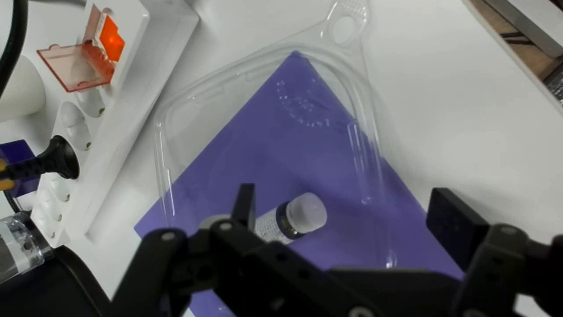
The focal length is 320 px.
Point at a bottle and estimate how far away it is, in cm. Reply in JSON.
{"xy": [297, 217], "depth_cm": 18.9}
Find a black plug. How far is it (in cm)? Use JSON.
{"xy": [55, 161], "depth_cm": 26.7}
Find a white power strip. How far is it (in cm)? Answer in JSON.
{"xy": [102, 115], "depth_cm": 23.0}
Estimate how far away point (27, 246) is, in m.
0.434
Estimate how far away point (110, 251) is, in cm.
38.7
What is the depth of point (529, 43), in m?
0.680
